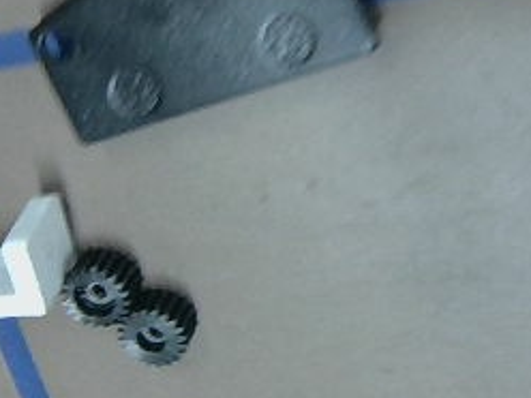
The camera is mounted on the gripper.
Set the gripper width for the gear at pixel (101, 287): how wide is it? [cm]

I'd estimate 2.2 cm.

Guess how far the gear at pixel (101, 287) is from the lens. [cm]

Roughly 29.7 cm from the viewpoint.

